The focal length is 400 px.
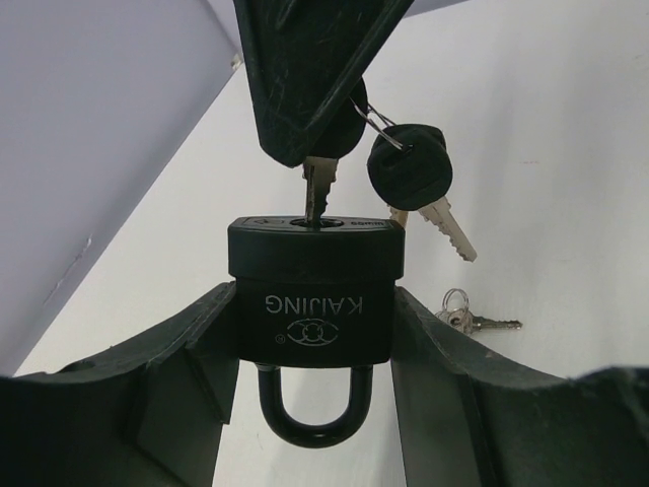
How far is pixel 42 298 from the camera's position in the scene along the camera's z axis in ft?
1.619

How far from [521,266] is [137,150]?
22.12 inches

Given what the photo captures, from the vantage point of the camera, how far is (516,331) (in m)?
0.238

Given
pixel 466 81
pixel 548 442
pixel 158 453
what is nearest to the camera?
pixel 548 442

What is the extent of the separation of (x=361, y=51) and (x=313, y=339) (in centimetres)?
8.4

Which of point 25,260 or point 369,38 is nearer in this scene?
point 369,38

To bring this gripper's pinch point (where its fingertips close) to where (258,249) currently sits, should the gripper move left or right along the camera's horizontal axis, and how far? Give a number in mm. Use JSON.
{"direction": "left", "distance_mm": 18}

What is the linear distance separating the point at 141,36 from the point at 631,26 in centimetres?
62.0

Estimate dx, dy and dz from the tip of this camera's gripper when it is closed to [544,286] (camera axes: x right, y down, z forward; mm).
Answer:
(139, 8, 97)

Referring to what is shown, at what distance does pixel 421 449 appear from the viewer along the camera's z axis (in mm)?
91

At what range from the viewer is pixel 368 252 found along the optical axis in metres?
0.123

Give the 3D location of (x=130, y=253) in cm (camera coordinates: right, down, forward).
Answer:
(-24.2, 0.7, 48.1)

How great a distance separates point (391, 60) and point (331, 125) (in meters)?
0.429

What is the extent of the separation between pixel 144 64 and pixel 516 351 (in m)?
0.642

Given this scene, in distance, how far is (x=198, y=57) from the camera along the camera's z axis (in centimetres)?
69.1

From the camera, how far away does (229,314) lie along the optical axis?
0.399 ft

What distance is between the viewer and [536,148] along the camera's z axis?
0.313 metres

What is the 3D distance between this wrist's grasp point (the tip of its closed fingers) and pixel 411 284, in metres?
0.153

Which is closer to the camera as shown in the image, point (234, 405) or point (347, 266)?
point (347, 266)

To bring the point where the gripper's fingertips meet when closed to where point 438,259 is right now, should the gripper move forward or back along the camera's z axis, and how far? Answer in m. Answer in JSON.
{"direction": "forward", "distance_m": 0.142}

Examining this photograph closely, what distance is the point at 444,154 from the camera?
0.127 meters

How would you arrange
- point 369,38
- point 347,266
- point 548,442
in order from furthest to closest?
point 347,266, point 369,38, point 548,442

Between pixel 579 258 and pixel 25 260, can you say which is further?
pixel 25 260

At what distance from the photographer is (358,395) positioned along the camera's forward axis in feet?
0.454

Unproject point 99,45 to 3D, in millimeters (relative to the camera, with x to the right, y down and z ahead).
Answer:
(-318, -281, 545)

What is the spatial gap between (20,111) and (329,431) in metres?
0.544

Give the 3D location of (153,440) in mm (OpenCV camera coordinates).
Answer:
(-32, 35, 72)
